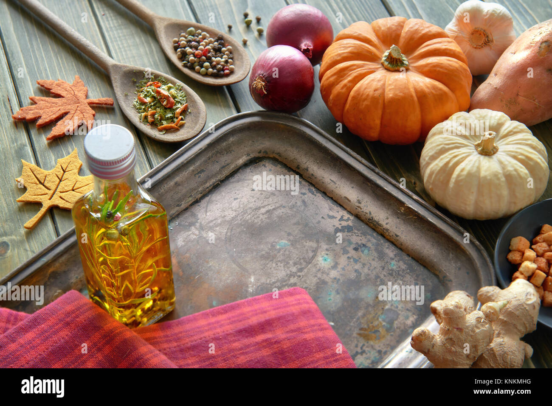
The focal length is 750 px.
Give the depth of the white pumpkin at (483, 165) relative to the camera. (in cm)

59.6 centimetres

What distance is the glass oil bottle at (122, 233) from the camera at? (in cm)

52.0 centimetres

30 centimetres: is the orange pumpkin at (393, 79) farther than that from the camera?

Yes

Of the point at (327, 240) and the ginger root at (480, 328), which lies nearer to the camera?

The ginger root at (480, 328)

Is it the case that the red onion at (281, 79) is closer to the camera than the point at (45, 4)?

Yes

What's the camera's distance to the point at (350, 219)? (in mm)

632 millimetres

